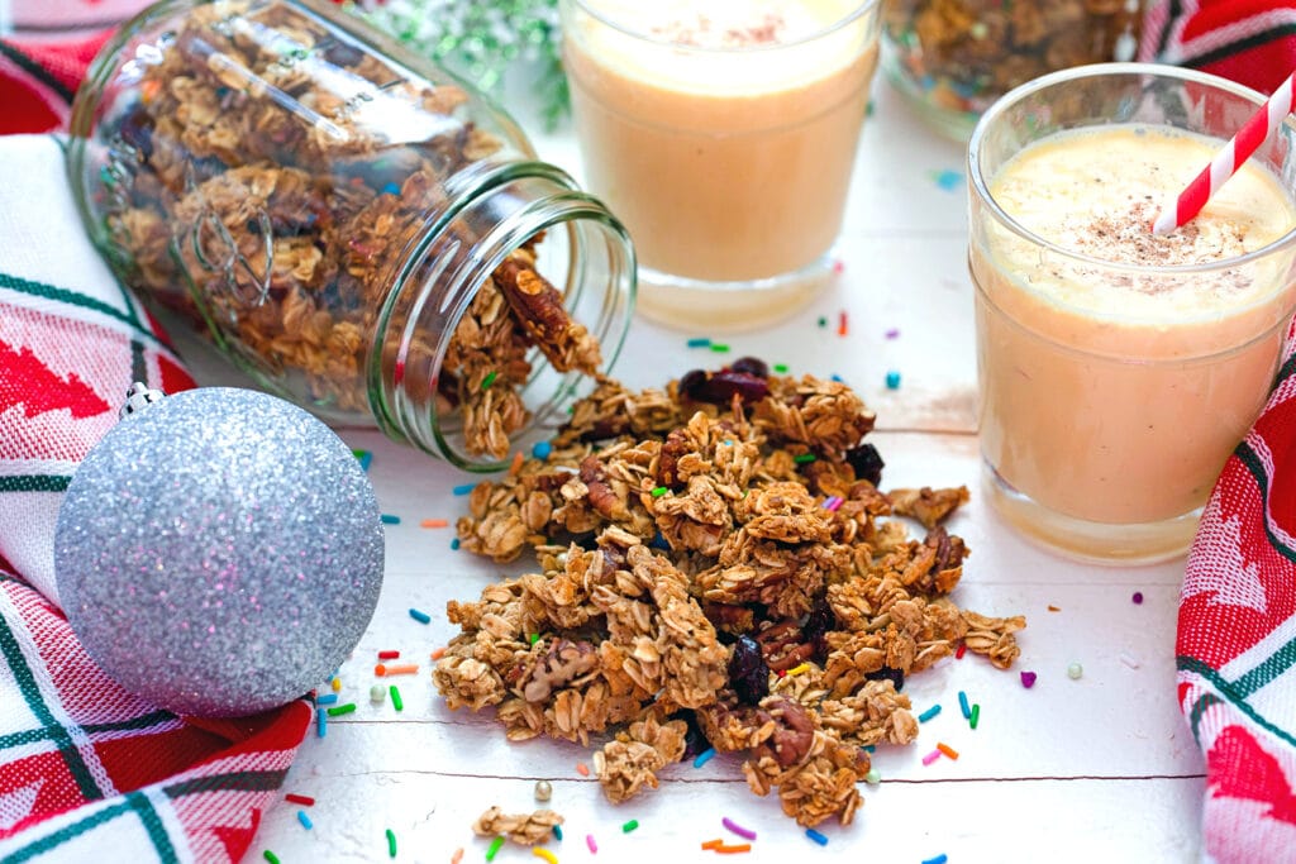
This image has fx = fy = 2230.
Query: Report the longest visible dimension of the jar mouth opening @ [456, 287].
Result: Approx. 78mm.
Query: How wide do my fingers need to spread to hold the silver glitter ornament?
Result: Approx. 71mm.
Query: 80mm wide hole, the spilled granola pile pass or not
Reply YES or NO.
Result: NO.
